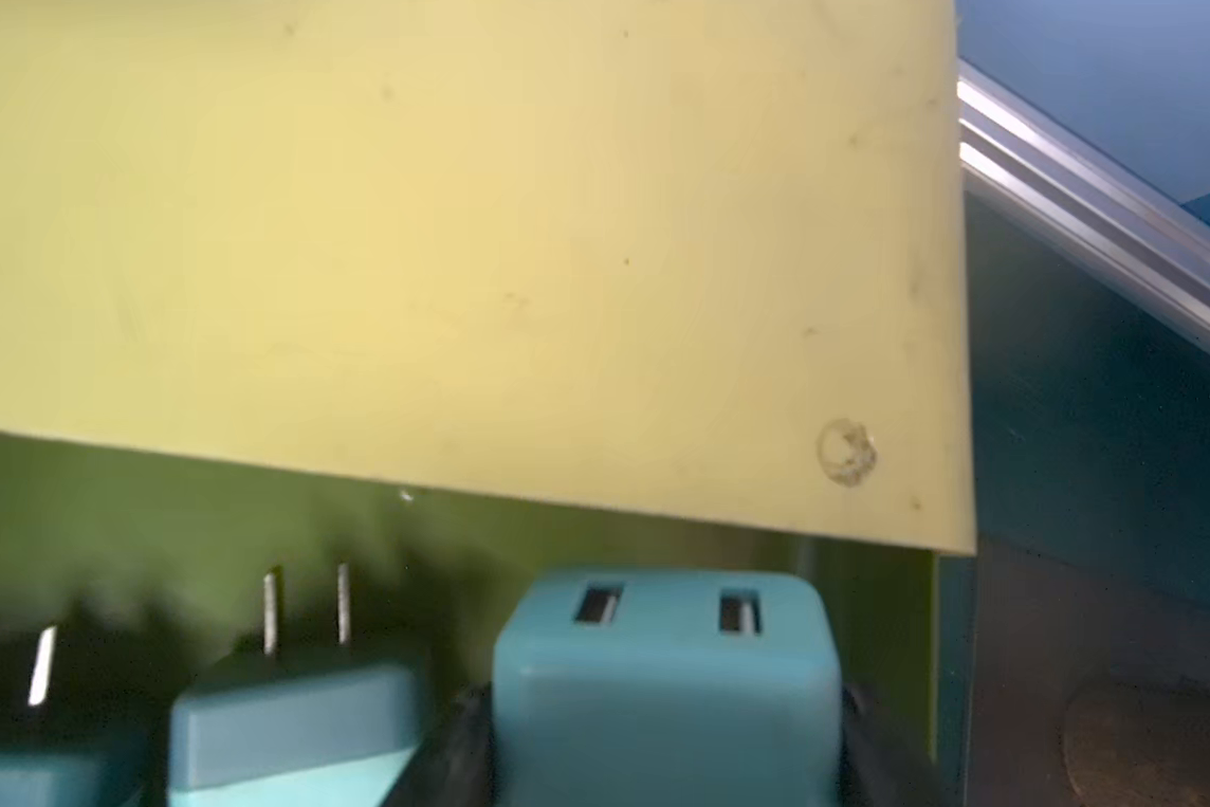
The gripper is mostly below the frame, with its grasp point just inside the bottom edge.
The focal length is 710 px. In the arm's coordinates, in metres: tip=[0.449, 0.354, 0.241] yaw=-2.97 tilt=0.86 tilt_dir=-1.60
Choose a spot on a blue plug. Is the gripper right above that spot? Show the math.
Blue plug: pixel (667, 790)
Where the gripper would land: (633, 759)
Error right in the image ≈ 0.001 m
Error up in the image ≈ -0.001 m
Image right, in the arm's axes = (cos(yaw), sin(yaw)) = (cos(-2.97), sin(-2.97)) = (-0.985, -0.171)
Image up, in the arm's axes = (-sin(yaw), cos(yaw)) = (0.171, -0.985)
Move = error right × image right + error up × image up = 0.001 × (-0.985, -0.171) + (-0.001) × (0.171, -0.985) = (-0.001, 0.001) m
Target = tip + move = (0.449, 0.354) + (-0.001, 0.001) = (0.448, 0.355) m
Length of the move = √((-0.001)² + 0.001²) = 0.001 m
Lined up (within 0.02 m)? 0.001 < 0.02, so yes
